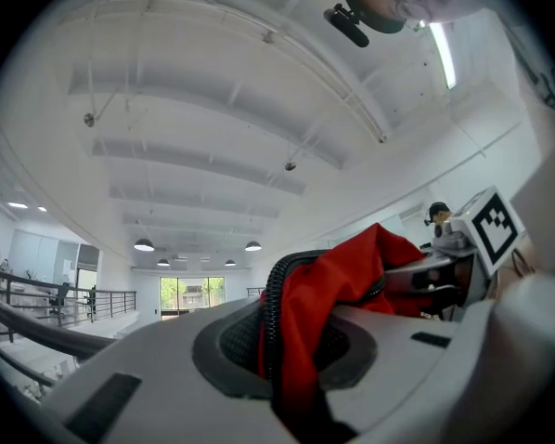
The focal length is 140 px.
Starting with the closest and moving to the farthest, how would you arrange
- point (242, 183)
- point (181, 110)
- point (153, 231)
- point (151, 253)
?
point (181, 110)
point (242, 183)
point (153, 231)
point (151, 253)

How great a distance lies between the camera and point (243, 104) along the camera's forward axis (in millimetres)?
1813

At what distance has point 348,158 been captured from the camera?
121.39 inches

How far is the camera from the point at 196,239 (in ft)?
17.533

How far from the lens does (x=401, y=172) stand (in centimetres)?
211.8

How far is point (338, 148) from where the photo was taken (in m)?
2.835

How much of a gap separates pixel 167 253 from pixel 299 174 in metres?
6.291

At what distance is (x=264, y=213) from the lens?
16.214 feet

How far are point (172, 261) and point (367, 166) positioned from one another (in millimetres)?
7683

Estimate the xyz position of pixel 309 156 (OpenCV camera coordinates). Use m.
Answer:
(0.731, -1.503, 2.989)

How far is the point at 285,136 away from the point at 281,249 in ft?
12.416

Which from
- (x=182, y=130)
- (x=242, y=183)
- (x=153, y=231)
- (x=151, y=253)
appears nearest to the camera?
(x=182, y=130)

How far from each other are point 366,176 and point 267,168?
2316 millimetres

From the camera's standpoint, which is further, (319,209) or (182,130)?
(319,209)

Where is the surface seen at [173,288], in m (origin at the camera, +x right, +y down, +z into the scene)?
(-4.969, 3.150, 5.361)

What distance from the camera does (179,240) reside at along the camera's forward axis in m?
5.106

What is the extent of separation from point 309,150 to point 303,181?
1.309 m

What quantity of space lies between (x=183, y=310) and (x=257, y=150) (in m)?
7.667

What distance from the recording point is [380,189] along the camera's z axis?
2501 millimetres

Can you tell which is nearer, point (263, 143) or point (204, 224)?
point (263, 143)

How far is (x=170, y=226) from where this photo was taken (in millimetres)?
4198

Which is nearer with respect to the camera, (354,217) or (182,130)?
(182,130)

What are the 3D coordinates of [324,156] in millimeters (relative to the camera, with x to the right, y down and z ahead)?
(1063, -1493, 2923)
